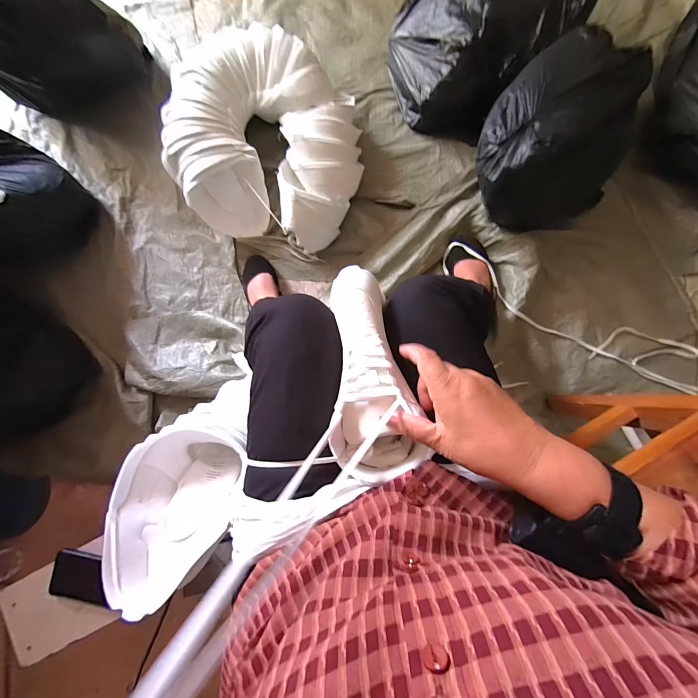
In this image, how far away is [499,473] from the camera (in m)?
0.27

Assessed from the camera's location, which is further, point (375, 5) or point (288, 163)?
point (375, 5)

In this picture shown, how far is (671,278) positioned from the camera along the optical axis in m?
0.85

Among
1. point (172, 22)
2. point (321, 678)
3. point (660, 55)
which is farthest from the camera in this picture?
point (172, 22)

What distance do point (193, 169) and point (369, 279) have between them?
2.185ft

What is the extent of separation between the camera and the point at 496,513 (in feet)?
1.03

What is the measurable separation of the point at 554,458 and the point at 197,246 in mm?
940

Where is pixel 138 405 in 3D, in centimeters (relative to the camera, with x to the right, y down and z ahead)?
(-52.8, 14.0, 82.6)

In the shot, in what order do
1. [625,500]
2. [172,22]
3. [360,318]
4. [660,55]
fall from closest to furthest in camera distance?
[625,500]
[360,318]
[660,55]
[172,22]

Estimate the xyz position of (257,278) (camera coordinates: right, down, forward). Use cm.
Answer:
(-22.5, -17.5, 81.2)

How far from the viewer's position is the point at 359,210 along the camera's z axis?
87.1 cm

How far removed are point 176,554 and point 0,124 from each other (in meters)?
1.34

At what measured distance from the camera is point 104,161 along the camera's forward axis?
963 mm

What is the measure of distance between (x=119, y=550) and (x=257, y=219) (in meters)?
0.78

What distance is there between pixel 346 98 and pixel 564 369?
0.87 meters

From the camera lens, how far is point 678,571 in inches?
8.80

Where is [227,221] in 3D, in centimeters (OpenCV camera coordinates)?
(-32.5, -33.9, 87.8)

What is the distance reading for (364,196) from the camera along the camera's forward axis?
867 mm

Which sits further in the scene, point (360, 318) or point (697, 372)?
point (697, 372)

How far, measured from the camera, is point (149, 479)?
0.46 metres

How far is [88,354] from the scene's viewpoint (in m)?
0.87

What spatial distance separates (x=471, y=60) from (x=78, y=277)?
3.685 feet

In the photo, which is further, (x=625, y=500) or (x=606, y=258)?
(x=606, y=258)
